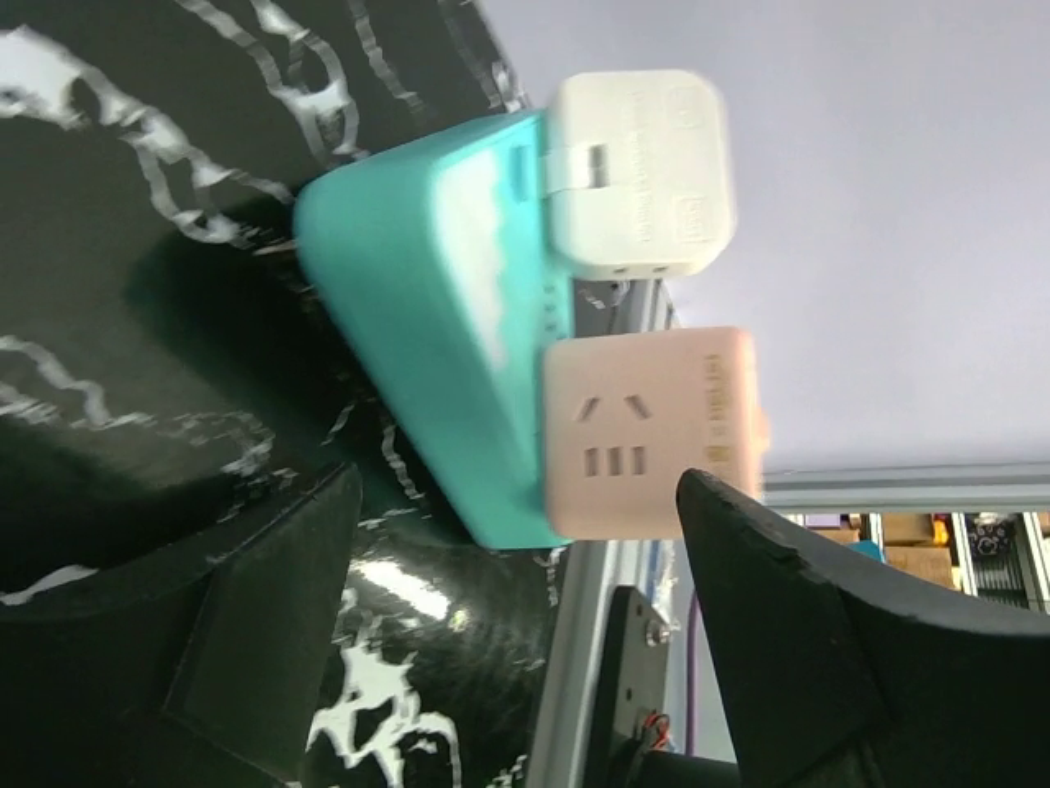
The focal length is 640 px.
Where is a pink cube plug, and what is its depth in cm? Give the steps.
Pixel: (648, 430)
Endpoints: (653, 333), (657, 539)
Apparent size = √((657 - 653)² + (539 - 333)²) = 206 px
Physical size ≈ 5.6 cm
Depth = focal length × physical size / apparent size = 640 × 5.6 / 206 = 17.4 cm
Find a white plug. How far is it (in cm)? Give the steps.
Pixel: (640, 173)
Endpoints: (628, 70), (648, 278)
Apparent size = √((648 - 628)² + (278 - 70)²) = 209 px
Physical size ≈ 6.7 cm
Depth = focal length × physical size / apparent size = 640 × 6.7 / 209 = 20.5 cm
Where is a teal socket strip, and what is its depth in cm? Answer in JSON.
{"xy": [435, 314], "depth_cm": 13.7}
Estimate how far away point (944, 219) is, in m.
0.357
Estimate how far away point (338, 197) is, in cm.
12.8
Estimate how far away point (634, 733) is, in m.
0.302
